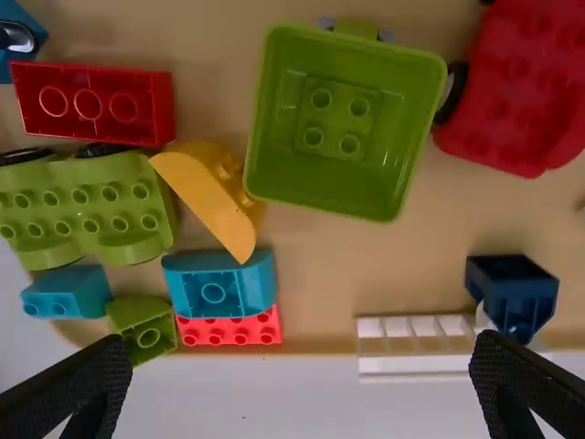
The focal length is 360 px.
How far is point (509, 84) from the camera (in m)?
0.141
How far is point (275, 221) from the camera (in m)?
0.199
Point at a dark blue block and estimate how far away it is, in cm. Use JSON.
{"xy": [512, 293], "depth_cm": 17.1}
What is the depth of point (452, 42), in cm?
15.8
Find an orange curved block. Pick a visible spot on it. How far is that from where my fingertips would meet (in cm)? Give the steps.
Where the fingertips would meet: at (302, 352), depth ~ 9.5 cm
Orange curved block: at (215, 196), depth ~ 16.2 cm
Forward = object depth - fingertip depth = 16.2 - 9.5 = 6.7 cm
Right of the fingertips ~ -3.9 cm
Down from the fingertips ~ -4.7 cm
Straight-line distance = sqrt(forward**2 + right**2 + down**2) = sqrt(6.7**2 + (-3.9)**2 + (-4.7)**2) = 9.1 cm
